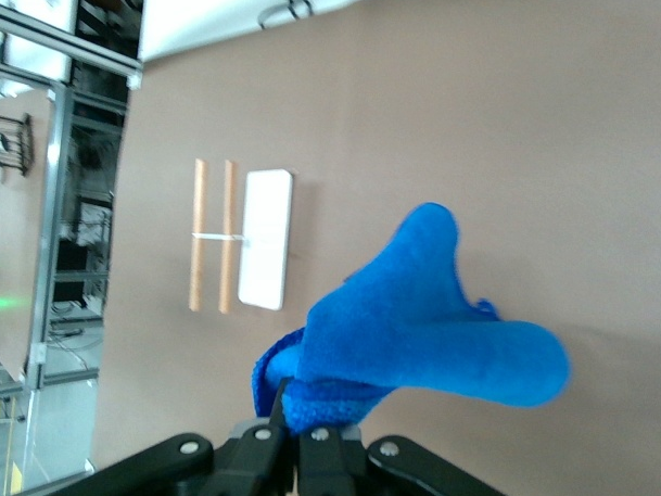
[INFO] the rack at [243, 240] or the towel at [428, 331] in front: towel
[INFO] farther from camera (pixel [418, 374] vs pixel [67, 128]): pixel [67, 128]
[INFO] distance camera to pixel [24, 210] (centimeters): 175.9
[INFO] pixel [168, 161] camera distance (centimeters): 100.7
[INFO] Distance (the rack at [243, 240], the towel at [428, 331]) (centimeters): 67.7
[INFO] real distance pixel [67, 128] to pixel [168, 161] (centimeters): 91.3
